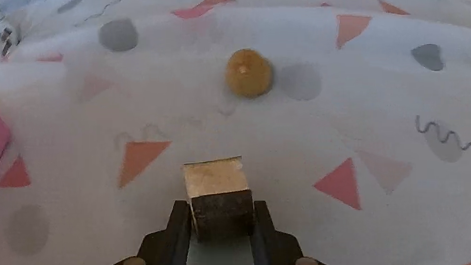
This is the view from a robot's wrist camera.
The cut chunk located at (219, 196) — how long is it, in cm?
3.2 centimeters

Is the cut chunk located at (219, 196)'s width under 1 centimeter? Reply YES or NO.
NO

The cut chunk located at (219, 196) to the desk located at (367, 104), how far, in cm?
11.1 centimeters

Find the depth of the cut chunk located at (219, 196). In cm, please.
10.4 centimeters

